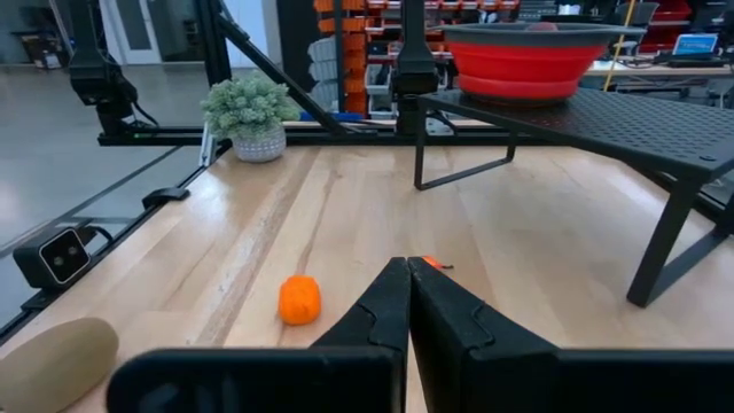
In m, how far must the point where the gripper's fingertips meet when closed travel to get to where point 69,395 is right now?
0.276

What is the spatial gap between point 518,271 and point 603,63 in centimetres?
239.3

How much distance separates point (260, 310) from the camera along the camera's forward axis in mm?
337

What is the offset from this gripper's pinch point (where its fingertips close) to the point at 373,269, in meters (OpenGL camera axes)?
(-0.005, -0.044, -0.277)

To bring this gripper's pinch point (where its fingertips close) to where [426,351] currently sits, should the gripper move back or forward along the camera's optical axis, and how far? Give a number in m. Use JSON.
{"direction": "back", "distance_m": 0.027}

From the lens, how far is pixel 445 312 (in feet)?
0.230

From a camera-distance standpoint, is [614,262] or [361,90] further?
[361,90]

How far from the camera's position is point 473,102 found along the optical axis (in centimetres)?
44.3

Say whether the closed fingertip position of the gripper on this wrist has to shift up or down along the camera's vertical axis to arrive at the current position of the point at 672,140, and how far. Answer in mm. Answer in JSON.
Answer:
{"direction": "up", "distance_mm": 77}

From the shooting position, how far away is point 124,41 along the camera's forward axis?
4.811m

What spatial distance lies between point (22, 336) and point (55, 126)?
4701mm

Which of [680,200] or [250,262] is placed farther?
[250,262]

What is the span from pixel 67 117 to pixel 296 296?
517.3 centimetres

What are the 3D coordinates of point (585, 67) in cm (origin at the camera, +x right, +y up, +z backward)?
(23.8, 15.6, -40.2)

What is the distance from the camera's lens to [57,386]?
0.241 metres

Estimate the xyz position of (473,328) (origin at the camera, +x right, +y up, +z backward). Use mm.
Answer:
(18, -21, -64)

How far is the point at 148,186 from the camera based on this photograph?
2.583 m

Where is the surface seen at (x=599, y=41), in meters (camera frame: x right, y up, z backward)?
(0.233, 0.169, -0.369)

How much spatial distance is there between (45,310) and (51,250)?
5.5cm

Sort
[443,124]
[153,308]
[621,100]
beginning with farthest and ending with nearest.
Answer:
[443,124] > [621,100] > [153,308]

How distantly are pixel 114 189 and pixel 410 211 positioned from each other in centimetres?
272.6

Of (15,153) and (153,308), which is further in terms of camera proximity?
(15,153)

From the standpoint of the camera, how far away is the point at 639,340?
29.7 cm

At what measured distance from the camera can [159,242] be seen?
43.9 cm

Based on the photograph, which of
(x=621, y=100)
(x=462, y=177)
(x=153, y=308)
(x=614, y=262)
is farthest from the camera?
(x=462, y=177)

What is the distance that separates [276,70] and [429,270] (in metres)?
0.673

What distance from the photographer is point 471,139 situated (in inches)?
28.41
